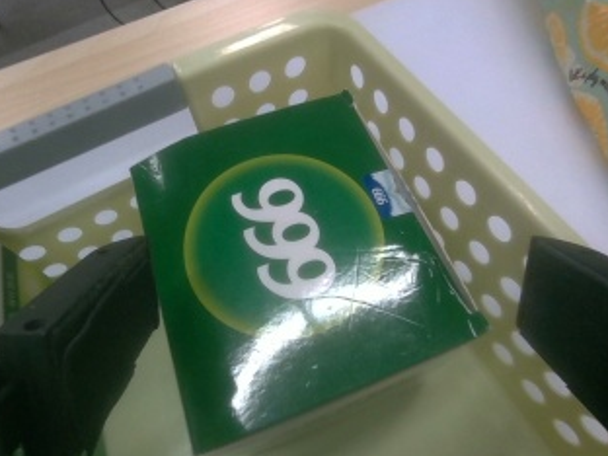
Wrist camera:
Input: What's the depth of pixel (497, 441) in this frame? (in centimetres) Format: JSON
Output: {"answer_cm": 16.0}
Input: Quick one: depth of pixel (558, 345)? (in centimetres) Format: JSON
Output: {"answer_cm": 8.6}
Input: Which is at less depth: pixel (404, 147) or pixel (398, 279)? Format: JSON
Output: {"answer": "pixel (398, 279)"}
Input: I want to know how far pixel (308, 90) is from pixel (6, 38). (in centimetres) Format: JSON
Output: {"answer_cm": 155.7}
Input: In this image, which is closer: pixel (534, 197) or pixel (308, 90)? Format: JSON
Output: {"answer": "pixel (534, 197)"}
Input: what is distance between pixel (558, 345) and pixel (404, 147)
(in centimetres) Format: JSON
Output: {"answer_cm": 8.6}
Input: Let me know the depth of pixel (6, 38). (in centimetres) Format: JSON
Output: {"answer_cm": 129.4}
